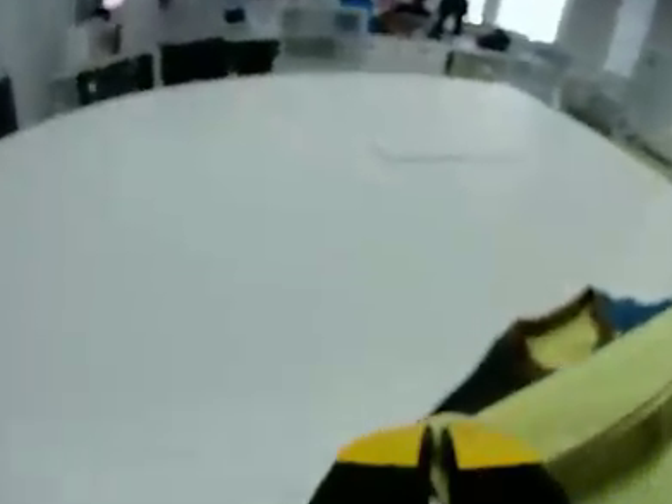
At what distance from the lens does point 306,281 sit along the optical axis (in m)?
0.310

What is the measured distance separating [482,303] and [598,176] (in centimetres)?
48.7

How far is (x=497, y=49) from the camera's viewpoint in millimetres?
2518

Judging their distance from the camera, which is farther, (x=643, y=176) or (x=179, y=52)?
(x=179, y=52)

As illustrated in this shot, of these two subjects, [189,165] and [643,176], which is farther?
[643,176]

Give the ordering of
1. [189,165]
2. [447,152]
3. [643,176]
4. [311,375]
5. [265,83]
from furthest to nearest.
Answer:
[265,83] → [643,176] → [447,152] → [189,165] → [311,375]

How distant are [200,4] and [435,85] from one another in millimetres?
1362

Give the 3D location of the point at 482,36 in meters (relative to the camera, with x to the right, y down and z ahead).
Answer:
(1.116, -1.878, 2.567)

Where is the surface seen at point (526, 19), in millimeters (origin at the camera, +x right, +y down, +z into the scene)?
(2383, -3339, 3847)

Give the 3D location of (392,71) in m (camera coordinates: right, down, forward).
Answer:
(0.317, -1.214, 2.234)

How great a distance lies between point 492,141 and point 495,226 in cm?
30.0

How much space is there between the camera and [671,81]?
107.21 inches

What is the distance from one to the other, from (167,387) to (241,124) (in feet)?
1.599

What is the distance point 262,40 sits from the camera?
72.81 inches

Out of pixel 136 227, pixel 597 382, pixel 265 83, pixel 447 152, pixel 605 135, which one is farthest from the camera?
pixel 605 135

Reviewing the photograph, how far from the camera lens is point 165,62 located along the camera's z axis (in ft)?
5.285

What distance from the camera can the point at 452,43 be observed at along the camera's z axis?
236.1 centimetres

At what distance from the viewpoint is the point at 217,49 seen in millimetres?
1660

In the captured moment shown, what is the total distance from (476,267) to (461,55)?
2705mm

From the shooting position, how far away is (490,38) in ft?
8.267

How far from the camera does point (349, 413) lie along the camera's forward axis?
216 mm

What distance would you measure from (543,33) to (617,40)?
1.145m

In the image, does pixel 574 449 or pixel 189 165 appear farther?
pixel 189 165
